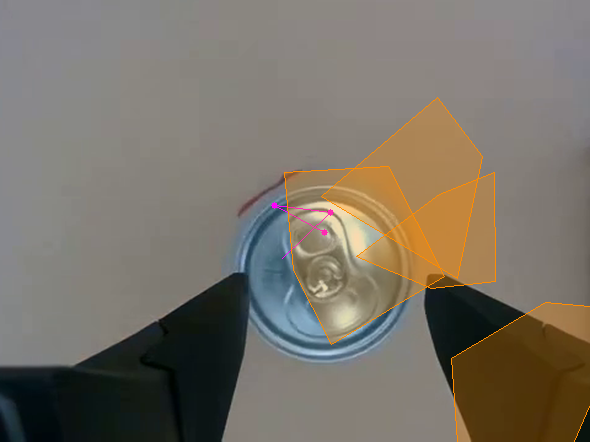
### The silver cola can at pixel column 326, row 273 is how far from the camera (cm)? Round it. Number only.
12

